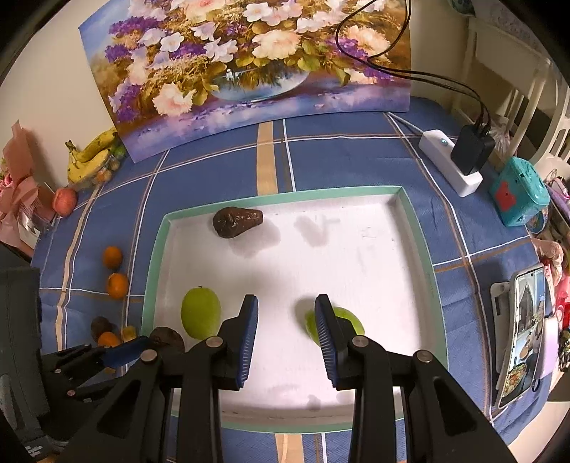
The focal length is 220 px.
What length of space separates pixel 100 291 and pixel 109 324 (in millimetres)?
68

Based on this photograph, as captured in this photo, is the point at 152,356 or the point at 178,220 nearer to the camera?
the point at 152,356

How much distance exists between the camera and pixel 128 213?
296mm

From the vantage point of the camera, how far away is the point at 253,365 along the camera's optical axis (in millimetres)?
179

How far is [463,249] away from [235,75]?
408mm

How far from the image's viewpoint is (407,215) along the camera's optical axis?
206 mm

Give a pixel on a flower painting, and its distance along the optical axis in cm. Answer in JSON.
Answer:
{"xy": [249, 71], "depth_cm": 26.6}

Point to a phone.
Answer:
[522, 331]

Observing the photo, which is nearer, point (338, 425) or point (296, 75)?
point (338, 425)

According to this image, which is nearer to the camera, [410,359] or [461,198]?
[410,359]

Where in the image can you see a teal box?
[518,192]

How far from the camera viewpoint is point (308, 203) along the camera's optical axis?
0.771 feet

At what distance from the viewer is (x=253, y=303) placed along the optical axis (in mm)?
107

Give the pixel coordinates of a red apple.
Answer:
(65, 201)

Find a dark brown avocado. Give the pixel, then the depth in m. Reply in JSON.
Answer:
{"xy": [236, 221], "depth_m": 0.222}

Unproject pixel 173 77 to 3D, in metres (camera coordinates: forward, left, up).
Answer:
(0.251, 0.185, 0.282)

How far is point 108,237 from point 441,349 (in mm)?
471

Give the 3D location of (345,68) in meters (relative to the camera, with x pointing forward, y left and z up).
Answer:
(0.261, -0.102, 0.289)

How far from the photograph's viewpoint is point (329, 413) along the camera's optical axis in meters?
0.149

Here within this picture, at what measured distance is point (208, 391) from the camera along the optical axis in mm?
53

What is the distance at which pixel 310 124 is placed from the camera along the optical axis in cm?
32.0

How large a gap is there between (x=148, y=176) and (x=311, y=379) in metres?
0.399
